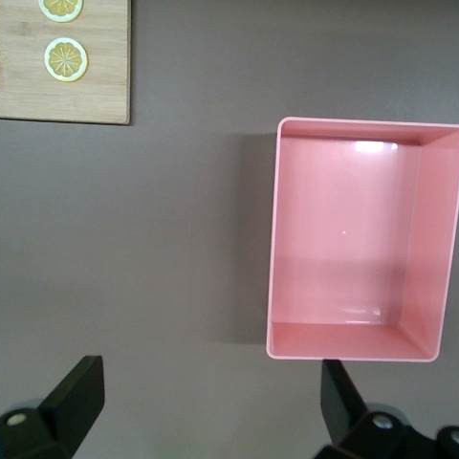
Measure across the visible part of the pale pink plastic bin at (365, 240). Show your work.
Actual size ~ 24.8 cm
Edge pixels: (272, 237), (452, 246)
Size in pixels = sqrt((452 - 272)**2 + (246 - 237)**2) = 180 px
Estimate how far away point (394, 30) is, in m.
0.53
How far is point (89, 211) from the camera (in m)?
0.56
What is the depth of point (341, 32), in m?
0.53
